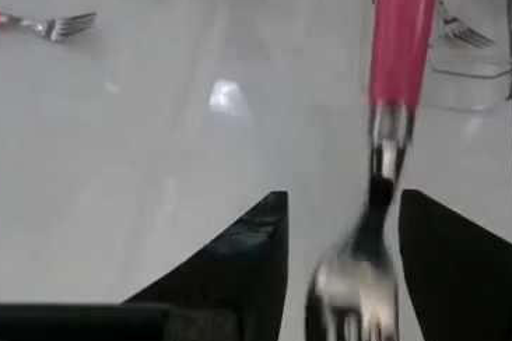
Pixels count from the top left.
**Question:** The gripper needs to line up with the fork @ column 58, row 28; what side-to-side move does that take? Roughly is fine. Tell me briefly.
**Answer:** Maybe 10 in to the left.

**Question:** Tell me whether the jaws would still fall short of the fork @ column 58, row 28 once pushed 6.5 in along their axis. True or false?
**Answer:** true

